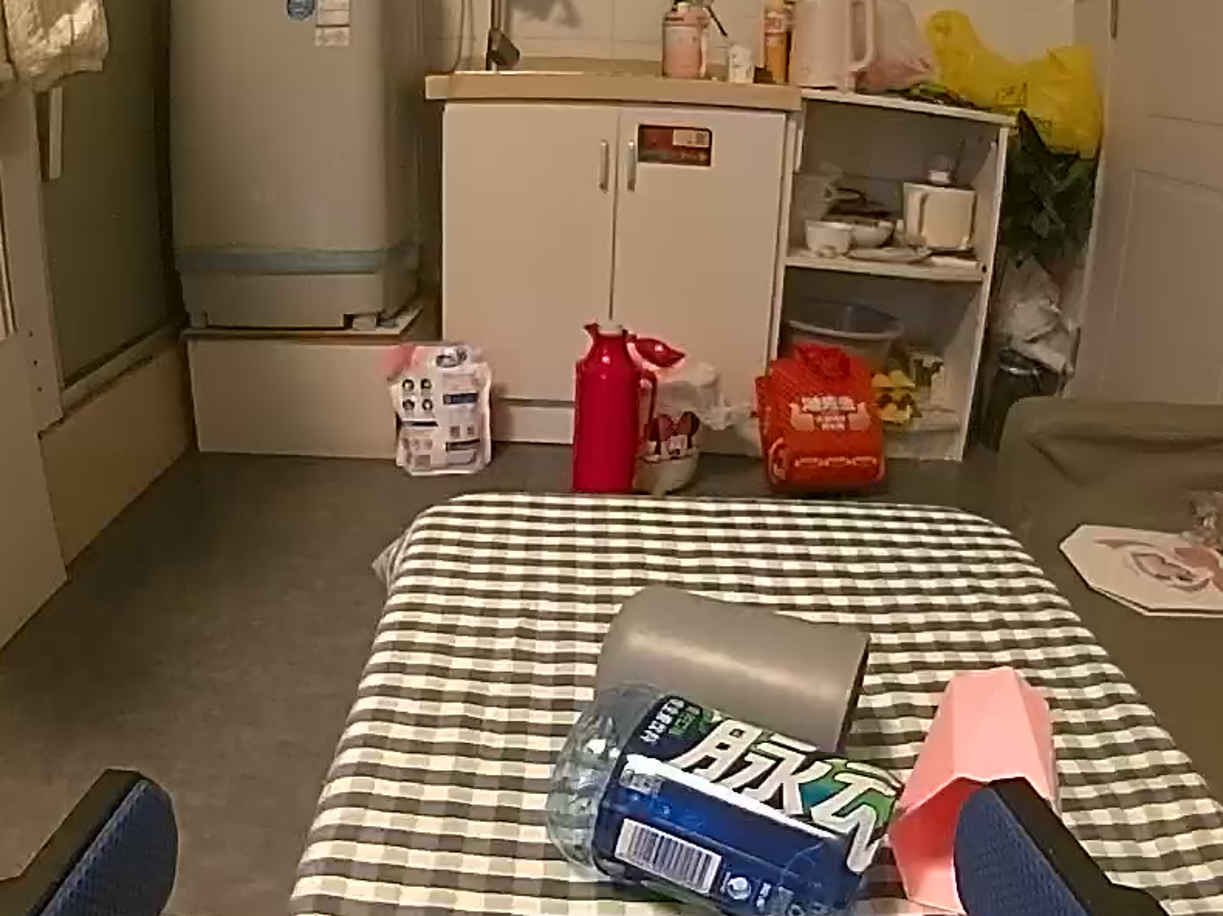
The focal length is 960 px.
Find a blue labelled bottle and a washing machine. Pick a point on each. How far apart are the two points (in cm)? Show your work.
Blue labelled bottle: pixel (671, 796), depth ≈ 29.5 cm
Washing machine: pixel (301, 34), depth ≈ 162.9 cm
Gap in the image plane ≈ 114.5 cm
Depth gap = 162.9 - 29.5 = 133.4 cm
Distance = sqrt(gap in the image plane^2 + depth gap^2) = sqrt(114.5^2 + 133.4^2) = 175.8 cm
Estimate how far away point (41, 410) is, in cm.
144.4
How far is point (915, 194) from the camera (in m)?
1.939
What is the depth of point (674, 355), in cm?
165.8
